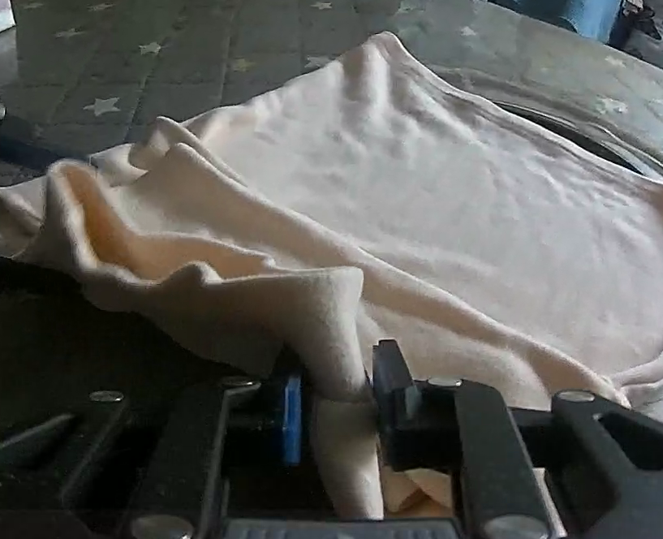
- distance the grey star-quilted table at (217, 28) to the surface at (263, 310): 0.381 m.
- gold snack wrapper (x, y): Not in frame.
